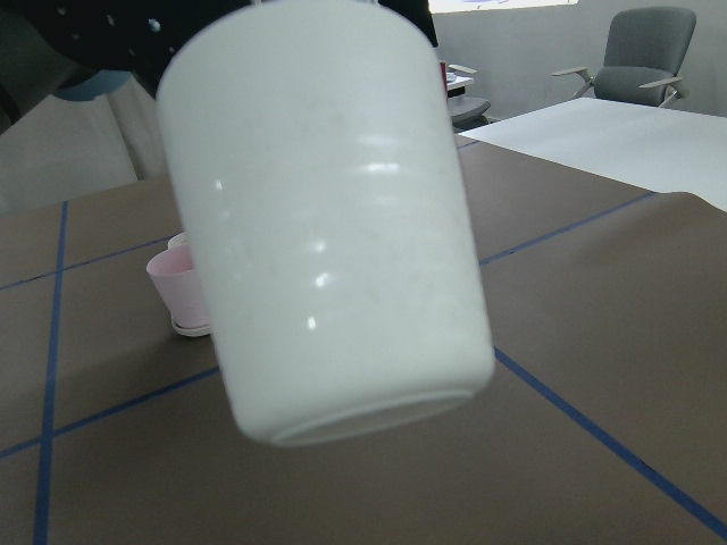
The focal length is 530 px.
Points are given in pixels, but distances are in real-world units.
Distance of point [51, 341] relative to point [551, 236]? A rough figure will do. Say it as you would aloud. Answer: Sixty-three centimetres.
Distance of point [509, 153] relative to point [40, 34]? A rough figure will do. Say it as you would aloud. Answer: Eighty-six centimetres.
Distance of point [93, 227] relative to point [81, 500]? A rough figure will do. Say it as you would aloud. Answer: Sixty-seven centimetres.
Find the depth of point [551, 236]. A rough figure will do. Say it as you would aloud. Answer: Sixty-eight centimetres.
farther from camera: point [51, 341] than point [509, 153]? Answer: No.
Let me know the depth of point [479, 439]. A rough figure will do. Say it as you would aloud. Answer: Forty-one centimetres.
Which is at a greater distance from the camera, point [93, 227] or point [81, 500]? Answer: Point [93, 227].
